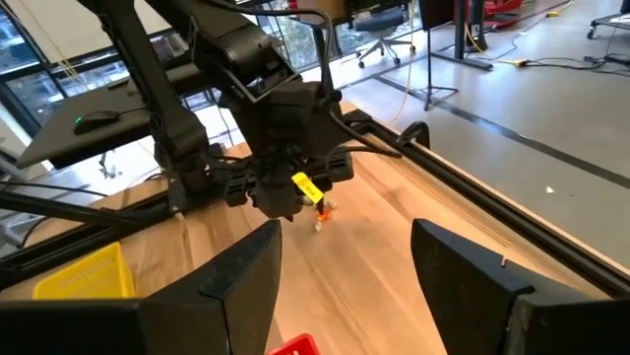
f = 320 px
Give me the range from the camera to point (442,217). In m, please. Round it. Roughly 0.45 m
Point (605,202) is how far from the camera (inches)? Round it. Roughly 56 in
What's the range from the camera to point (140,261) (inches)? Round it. Roughly 20 in
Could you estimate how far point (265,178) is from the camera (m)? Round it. Roughly 0.38 m
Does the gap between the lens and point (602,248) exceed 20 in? Yes
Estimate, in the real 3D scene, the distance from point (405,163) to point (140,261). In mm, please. Roughly 477 mm
